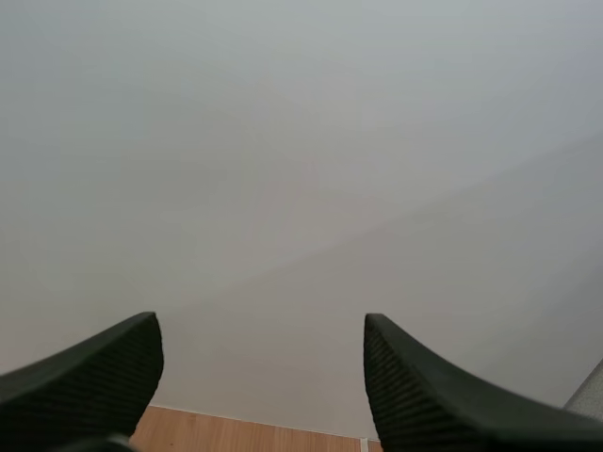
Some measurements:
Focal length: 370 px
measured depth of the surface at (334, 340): 47.8 cm
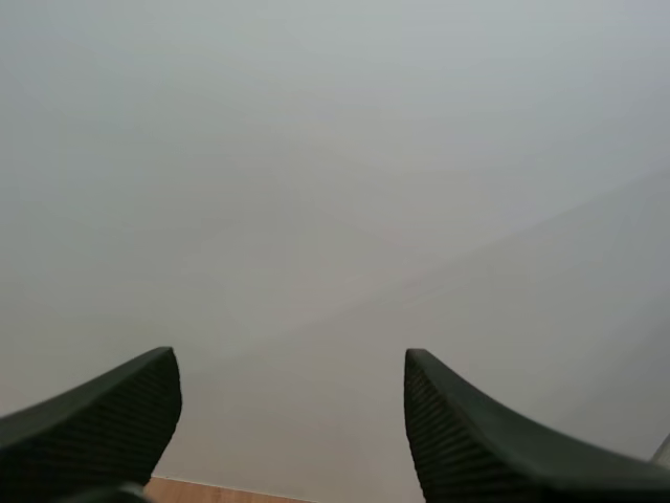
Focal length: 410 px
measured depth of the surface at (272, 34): 29.3 cm
